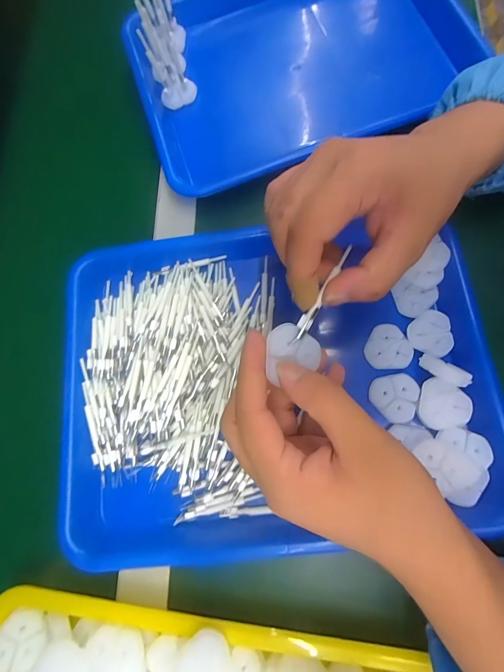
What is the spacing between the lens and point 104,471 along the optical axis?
278 millimetres

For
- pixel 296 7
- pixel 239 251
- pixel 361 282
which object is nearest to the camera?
pixel 361 282

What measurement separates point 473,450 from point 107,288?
327 millimetres

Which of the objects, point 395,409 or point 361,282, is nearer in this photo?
point 361,282

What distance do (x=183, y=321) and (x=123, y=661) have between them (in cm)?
23.4

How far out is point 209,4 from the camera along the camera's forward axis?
0.346 meters

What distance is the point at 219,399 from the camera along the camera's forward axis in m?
0.275

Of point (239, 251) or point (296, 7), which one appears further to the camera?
point (296, 7)

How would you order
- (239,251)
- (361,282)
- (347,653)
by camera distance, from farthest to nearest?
(239,251)
(347,653)
(361,282)

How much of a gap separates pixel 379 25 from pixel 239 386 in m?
0.441

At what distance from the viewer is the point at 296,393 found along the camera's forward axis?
0.181 meters

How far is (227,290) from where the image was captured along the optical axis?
293mm

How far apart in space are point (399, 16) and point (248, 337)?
0.422m

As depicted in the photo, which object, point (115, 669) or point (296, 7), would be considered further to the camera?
point (296, 7)

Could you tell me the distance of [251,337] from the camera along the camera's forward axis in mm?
199

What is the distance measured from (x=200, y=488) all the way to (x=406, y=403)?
0.569ft

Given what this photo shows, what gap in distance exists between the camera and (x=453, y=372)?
10.14 inches

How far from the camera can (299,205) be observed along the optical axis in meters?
0.180

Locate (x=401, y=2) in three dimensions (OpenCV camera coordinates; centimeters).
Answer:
(16.8, -37.6, 34.8)

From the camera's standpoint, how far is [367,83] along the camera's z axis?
338 millimetres

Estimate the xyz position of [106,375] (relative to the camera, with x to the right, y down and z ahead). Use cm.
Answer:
(-12.0, 3.2, 28.1)

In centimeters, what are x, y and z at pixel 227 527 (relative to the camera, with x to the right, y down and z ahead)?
(-1.9, 14.2, 26.2)

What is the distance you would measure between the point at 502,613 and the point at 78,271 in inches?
13.82
